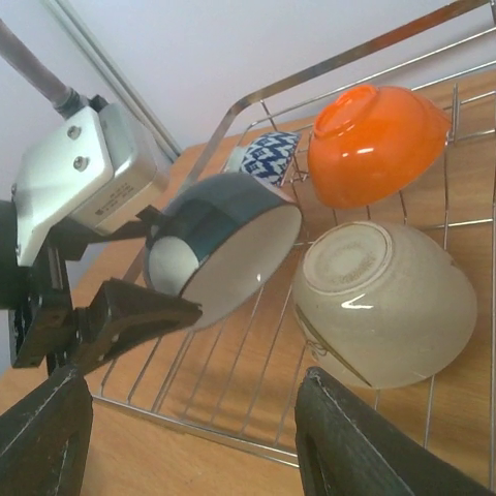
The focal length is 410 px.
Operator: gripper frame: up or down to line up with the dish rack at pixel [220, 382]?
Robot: down
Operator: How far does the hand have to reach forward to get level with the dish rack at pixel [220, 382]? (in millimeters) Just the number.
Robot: 206
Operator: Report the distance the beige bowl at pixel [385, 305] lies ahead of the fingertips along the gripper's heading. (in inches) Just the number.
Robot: 4.7
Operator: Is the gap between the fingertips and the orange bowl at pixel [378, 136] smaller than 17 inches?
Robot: Yes
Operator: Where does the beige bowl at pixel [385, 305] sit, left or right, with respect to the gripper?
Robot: right
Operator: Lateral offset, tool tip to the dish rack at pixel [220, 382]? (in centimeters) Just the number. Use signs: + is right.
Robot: 2.4
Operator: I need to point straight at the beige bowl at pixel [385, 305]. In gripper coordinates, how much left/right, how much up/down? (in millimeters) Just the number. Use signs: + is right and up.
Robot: (108, -58)
